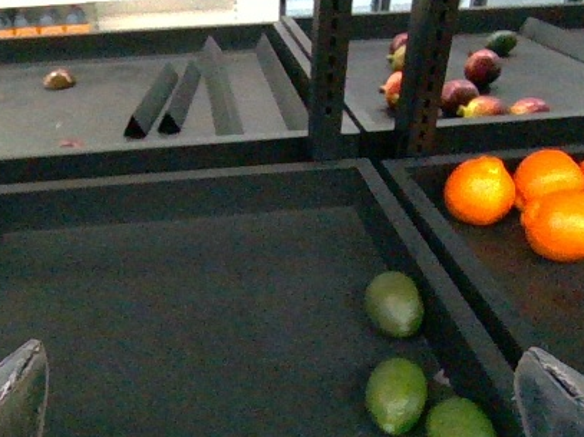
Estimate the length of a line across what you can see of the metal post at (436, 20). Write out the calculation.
Actual size ≈ 6.1 cm
Opposite edges: (411, 17), (455, 23)
Apparent size = √((455 − 411)² + (23 − 17)²) = 44 px
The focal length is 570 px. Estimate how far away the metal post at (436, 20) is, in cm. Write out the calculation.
Depth = focal length × actual size ÷ apparent size = 570 × 6.1 ÷ 44 = 79.0 cm
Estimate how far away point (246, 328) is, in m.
0.68
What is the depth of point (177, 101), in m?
1.22
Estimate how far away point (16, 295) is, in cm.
74.9
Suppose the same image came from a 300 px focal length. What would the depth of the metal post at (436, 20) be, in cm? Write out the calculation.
Depth = focal length × actual size ÷ apparent size = 300 × 6.1 ÷ 44 = 41.6 cm
